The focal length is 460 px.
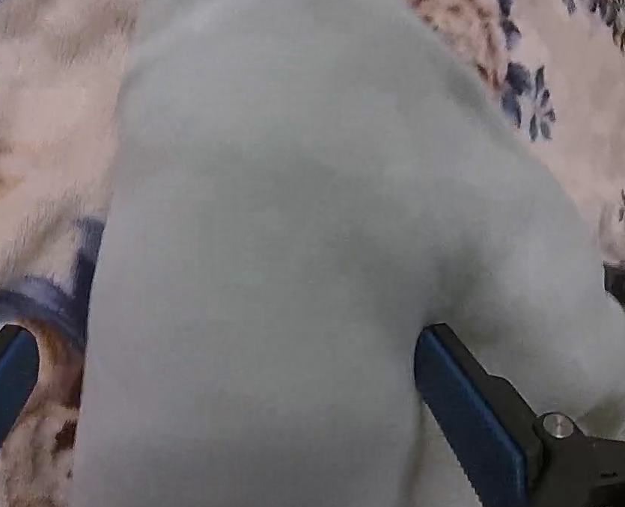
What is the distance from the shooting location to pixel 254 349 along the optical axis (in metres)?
0.095

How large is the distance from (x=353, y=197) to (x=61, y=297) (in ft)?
0.344

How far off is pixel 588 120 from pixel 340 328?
1.147 feet

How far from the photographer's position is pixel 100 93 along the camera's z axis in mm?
145

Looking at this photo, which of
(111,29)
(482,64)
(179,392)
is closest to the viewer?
(179,392)

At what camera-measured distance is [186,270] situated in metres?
0.098

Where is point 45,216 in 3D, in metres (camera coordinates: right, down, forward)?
(-0.089, -0.011, 0.137)

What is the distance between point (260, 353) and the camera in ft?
0.312

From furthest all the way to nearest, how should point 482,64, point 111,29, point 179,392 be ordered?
point 482,64
point 111,29
point 179,392

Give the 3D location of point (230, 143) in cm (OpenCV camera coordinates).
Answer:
(-1.8, -2.5, 10.1)

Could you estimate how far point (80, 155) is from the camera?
14.3 centimetres

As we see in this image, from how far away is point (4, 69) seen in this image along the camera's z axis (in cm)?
12.6

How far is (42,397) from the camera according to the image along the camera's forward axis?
5.49 inches

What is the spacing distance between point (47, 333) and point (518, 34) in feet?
1.059

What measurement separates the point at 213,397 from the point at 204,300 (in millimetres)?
21

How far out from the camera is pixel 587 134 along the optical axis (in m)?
0.331

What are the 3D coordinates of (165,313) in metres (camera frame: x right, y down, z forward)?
(-0.031, 0.013, 0.096)

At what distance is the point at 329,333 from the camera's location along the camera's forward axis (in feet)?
0.330

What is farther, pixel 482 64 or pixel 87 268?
pixel 482 64

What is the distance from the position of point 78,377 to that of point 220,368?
8.5cm

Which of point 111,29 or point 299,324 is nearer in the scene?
point 299,324

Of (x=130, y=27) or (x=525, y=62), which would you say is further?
(x=525, y=62)
